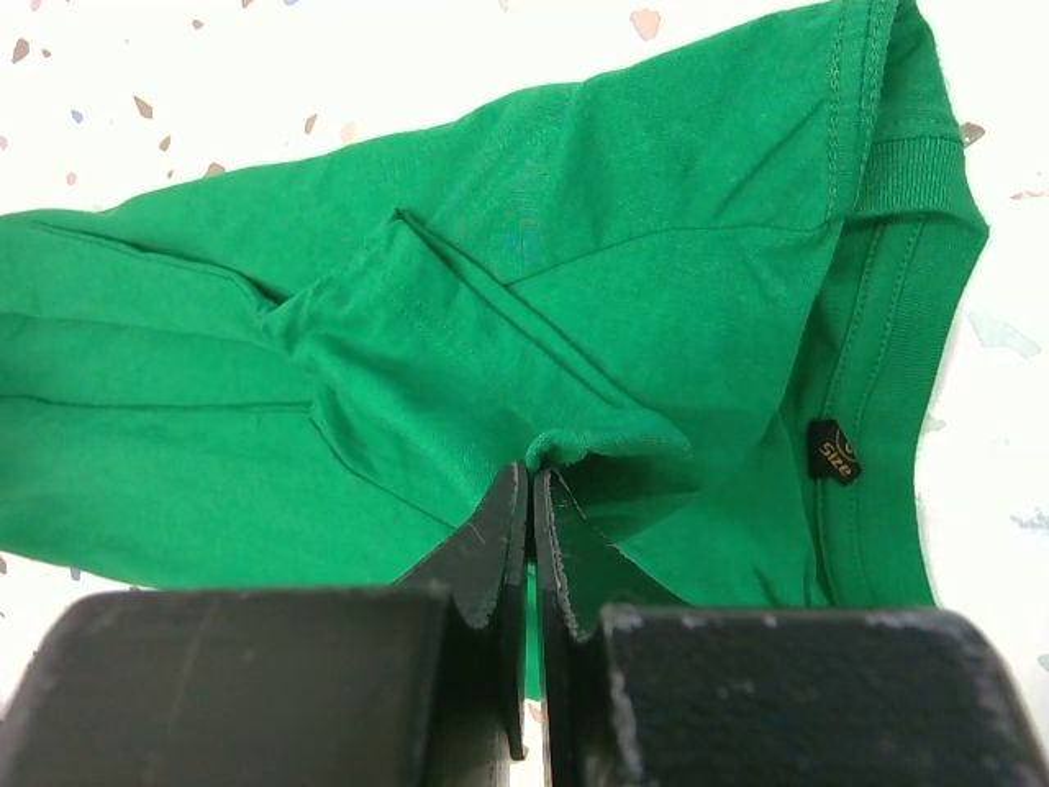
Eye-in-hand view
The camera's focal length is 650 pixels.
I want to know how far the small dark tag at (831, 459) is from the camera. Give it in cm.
approx. 18.4 cm

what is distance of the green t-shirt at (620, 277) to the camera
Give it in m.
approx. 0.199 m

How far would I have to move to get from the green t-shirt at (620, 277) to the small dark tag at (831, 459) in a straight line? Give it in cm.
approx. 8.2 cm

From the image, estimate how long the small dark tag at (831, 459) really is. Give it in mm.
approx. 17 mm

